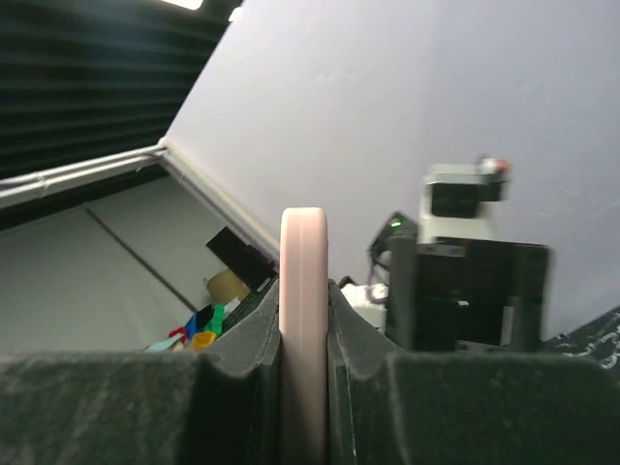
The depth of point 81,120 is 2472 mm.
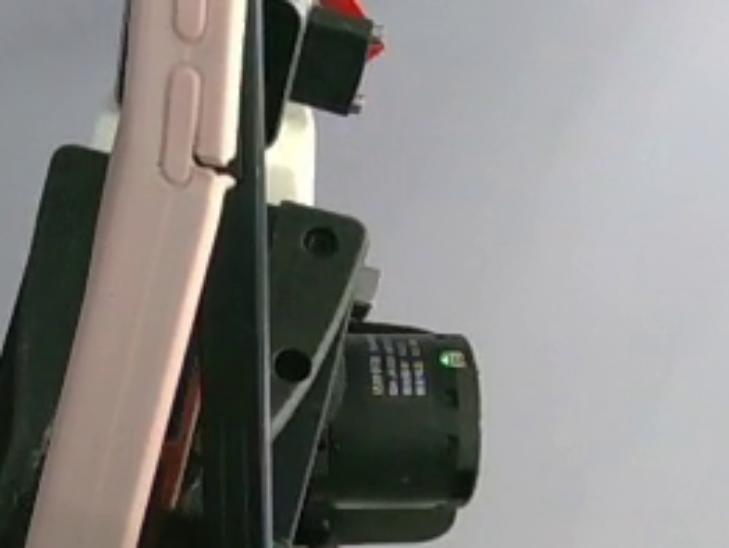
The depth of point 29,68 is 731 mm.
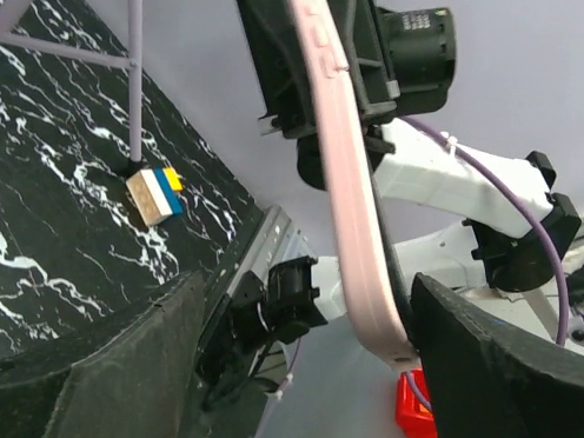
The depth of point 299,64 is 193 mm.
